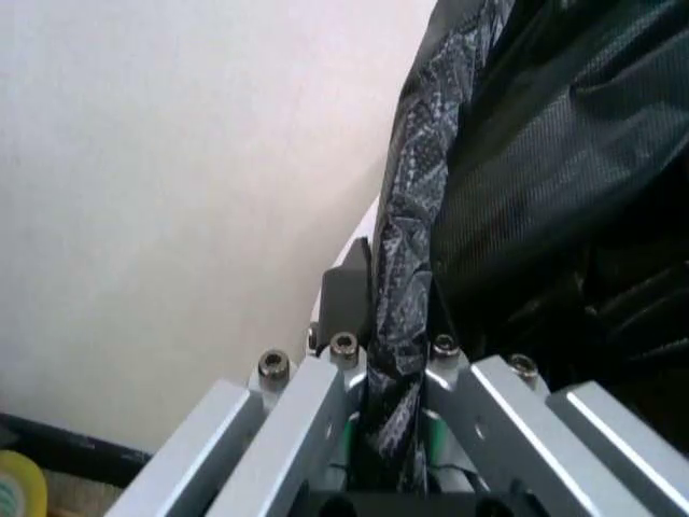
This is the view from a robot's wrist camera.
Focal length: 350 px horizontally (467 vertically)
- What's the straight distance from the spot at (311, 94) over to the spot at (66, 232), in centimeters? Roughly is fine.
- ~28 centimeters
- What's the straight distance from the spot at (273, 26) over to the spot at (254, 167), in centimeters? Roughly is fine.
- ~10 centimeters
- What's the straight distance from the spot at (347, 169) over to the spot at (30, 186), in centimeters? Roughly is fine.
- ~31 centimeters
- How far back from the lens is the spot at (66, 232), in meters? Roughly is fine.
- ~0.36 meters
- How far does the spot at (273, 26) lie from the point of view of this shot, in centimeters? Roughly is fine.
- ~31 centimeters
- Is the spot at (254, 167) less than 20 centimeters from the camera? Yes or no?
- No
